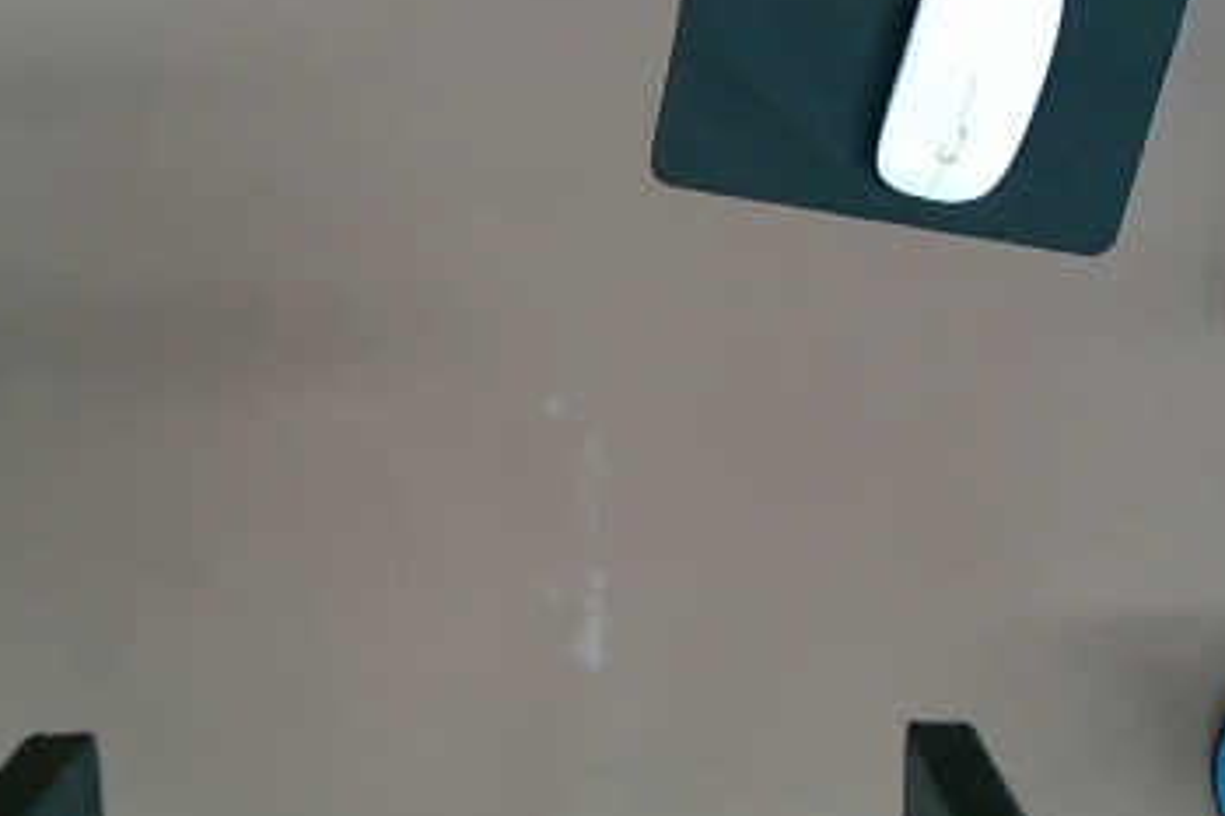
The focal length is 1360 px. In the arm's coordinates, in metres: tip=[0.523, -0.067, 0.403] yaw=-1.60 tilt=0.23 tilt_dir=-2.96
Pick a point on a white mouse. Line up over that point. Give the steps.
White mouse: at (985, 29)
Going straight down, the gripper lands at: (520, 86)
Error right in the image ≈ 0.185 m
Error up in the image ≈ 0.021 m
Image right, in the arm's axes = (cos(yaw), sin(yaw)) = (cos(-1.60), sin(-1.60)) = (-0.029, -1.000)
Image up, in the arm's axes = (-sin(yaw), cos(yaw)) = (1.000, -0.029)
Move = error right × image right + error up × image up = 0.185 × (-0.029, -1.000) + 0.021 × (1.000, -0.029) = (0.016, -0.186) m
Goal = tip + move = (0.523, -0.067) + (0.016, -0.186) = (0.539, -0.253) m
Length of the move = √(0.016² + (-0.186)²) = 0.187 m
Already lined up (within 0.02 m)? 0.187 ≥ 0.02, so no
